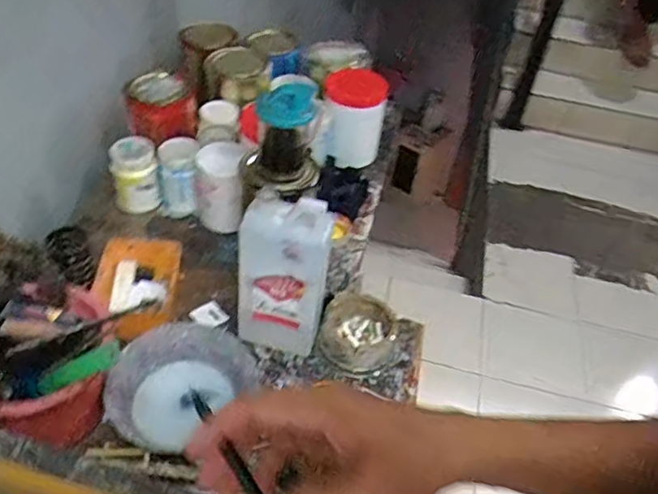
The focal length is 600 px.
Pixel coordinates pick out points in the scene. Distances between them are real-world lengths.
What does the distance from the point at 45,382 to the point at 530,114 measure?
7.964 ft

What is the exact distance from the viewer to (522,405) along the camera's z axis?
66.83 inches

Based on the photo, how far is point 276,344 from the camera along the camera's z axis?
28.90 inches

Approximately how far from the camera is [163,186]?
0.891 metres

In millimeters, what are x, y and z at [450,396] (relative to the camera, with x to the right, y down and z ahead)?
(349, 433, 1738)

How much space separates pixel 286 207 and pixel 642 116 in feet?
7.664

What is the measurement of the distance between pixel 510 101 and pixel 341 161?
193.6 centimetres

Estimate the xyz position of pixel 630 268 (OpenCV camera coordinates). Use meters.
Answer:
(0.971, 0.069, 1.963)

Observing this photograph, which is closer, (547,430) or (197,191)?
(547,430)

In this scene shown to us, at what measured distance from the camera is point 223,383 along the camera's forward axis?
69.2 cm

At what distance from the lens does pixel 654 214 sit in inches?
93.07

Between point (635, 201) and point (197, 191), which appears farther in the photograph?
point (635, 201)

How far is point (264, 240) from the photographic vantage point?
634 mm

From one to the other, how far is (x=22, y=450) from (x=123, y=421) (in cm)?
14.4

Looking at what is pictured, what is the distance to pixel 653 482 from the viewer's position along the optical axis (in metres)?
0.367

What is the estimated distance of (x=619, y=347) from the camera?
1.870 meters

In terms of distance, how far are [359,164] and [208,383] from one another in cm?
51.0

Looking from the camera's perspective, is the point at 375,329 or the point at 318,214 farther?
the point at 375,329

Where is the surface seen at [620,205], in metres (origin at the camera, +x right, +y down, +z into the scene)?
(1.073, -0.155, 2.246)

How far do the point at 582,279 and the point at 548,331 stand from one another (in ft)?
0.716

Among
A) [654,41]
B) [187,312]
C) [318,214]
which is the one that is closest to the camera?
[318,214]

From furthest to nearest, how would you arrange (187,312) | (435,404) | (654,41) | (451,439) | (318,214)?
(654,41)
(435,404)
(187,312)
(318,214)
(451,439)

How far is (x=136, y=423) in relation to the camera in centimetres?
62.6
